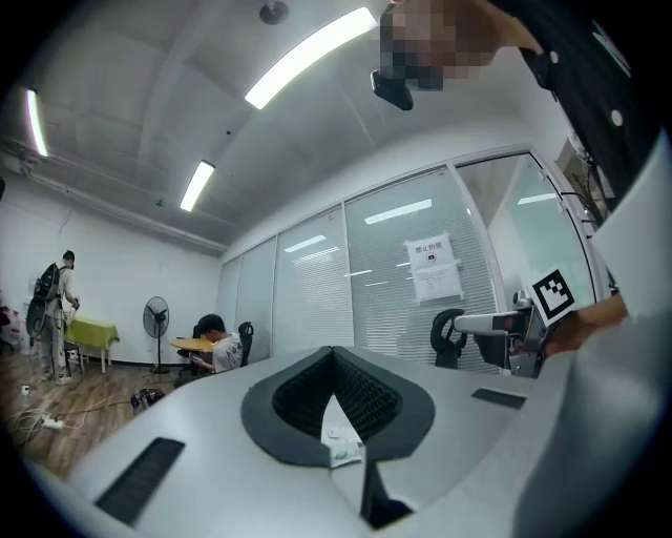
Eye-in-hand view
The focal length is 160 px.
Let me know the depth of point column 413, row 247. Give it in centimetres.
Approximately 114.9 centimetres.

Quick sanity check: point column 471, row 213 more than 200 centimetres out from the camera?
no

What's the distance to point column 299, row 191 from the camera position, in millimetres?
The depth is 2183 millimetres.

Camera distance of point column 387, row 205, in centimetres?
Maybe 136.4 centimetres.

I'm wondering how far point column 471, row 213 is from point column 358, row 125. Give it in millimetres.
1885 millimetres or so.

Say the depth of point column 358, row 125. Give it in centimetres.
173.8 centimetres or so.

